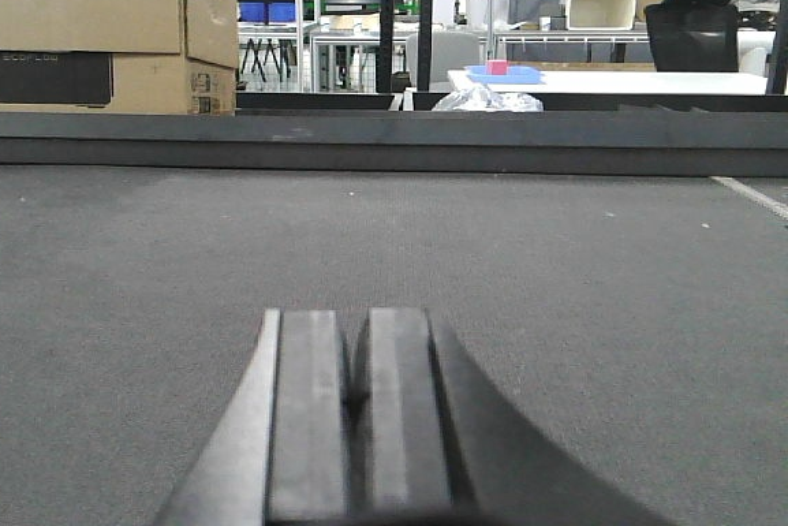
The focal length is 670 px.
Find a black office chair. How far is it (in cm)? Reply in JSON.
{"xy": [693, 7], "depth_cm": 268.7}
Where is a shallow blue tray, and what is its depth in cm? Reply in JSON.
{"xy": [511, 77], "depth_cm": 219.2}
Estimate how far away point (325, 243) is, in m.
0.676
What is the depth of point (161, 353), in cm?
47.1
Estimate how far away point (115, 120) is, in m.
0.955
